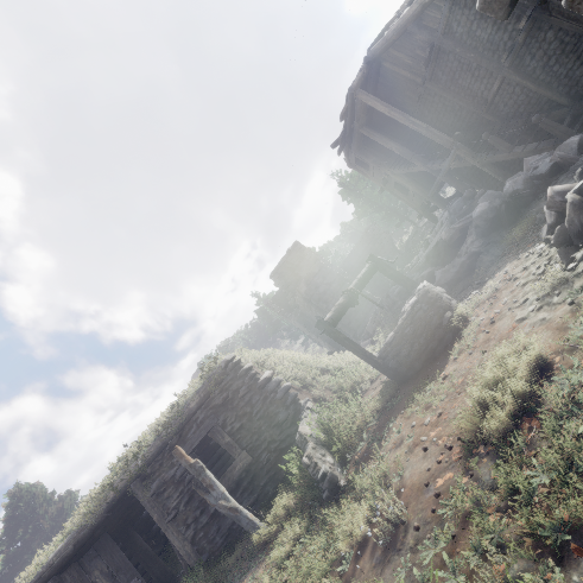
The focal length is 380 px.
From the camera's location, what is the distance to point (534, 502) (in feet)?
9.00

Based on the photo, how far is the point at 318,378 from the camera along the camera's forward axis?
10.4 metres

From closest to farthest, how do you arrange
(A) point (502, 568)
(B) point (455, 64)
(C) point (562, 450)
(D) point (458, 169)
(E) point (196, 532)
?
(A) point (502, 568)
(C) point (562, 450)
(E) point (196, 532)
(B) point (455, 64)
(D) point (458, 169)

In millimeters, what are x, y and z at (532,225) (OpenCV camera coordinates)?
(5014, -1388, 7422)

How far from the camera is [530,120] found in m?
14.0

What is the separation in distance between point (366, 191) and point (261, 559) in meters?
36.9

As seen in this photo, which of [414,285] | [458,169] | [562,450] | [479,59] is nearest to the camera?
[562,450]

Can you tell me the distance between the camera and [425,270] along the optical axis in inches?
425

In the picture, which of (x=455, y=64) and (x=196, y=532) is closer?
(x=196, y=532)

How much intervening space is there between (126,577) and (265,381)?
5465 millimetres

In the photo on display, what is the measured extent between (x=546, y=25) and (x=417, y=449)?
1388 centimetres

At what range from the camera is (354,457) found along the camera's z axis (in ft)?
20.4

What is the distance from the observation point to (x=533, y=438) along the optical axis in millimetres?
3172

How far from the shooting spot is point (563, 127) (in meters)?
11.5

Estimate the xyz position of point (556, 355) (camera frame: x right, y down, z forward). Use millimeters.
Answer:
(2654, 631, 3673)

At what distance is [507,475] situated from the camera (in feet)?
9.84

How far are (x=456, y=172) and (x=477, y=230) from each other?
43.1 feet

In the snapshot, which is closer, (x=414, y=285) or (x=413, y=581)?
(x=413, y=581)

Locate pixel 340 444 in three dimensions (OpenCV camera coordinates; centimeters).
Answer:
(84, 249, 647)

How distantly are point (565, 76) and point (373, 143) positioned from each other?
12.4 m

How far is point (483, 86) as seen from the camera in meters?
14.3

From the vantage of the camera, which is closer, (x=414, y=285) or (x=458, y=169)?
(x=414, y=285)

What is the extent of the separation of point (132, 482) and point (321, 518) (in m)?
5.85
